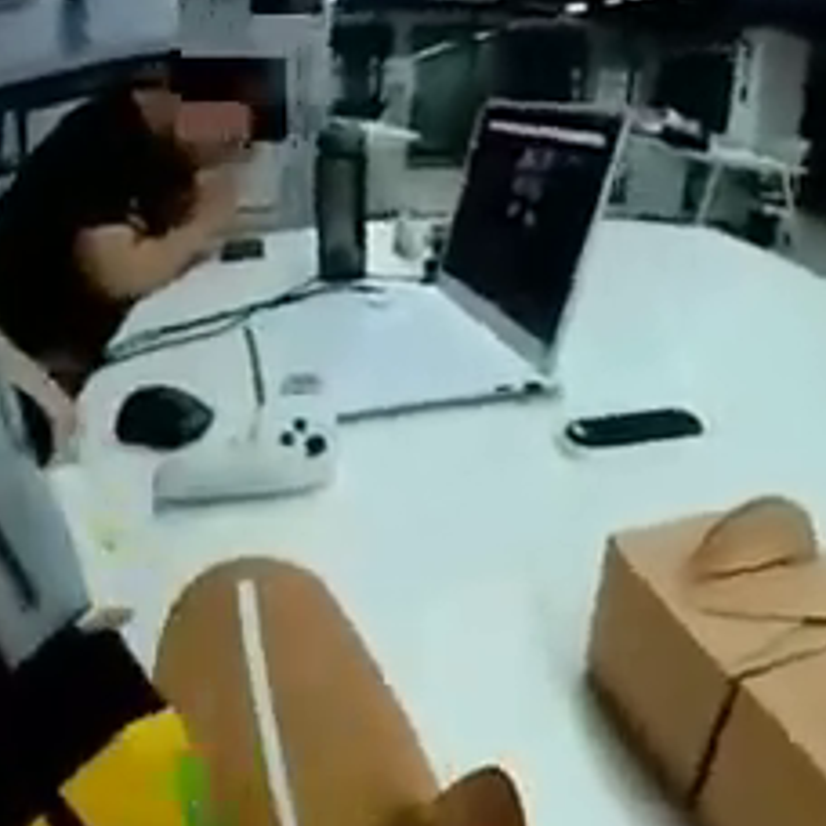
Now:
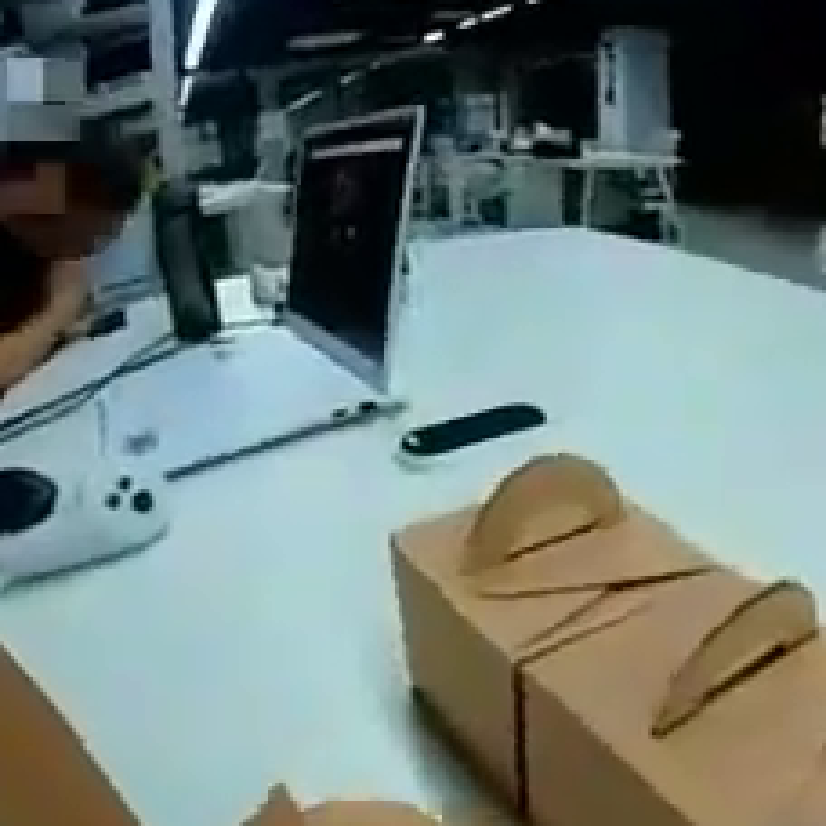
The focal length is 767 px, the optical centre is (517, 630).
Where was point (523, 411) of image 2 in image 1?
[682, 417]
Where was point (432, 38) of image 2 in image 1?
[575, 9]
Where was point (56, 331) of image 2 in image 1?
[193, 249]
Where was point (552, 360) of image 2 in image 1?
[691, 364]
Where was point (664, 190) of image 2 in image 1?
[786, 196]
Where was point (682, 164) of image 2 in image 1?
[807, 174]
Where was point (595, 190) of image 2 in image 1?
[719, 186]
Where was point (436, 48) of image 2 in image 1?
[576, 20]
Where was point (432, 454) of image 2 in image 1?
[596, 447]
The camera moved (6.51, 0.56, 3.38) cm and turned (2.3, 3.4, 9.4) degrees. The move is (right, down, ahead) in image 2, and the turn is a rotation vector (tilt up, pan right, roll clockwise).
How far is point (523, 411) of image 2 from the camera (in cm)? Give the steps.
In image 1: (682, 417)
Lens distortion: too large to triangulate
Depth by eye ≈ 59.1 cm
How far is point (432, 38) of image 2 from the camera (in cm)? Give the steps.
In image 1: (575, 9)
Lens distortion: too large to triangulate
Depth by eye ≈ 449.9 cm
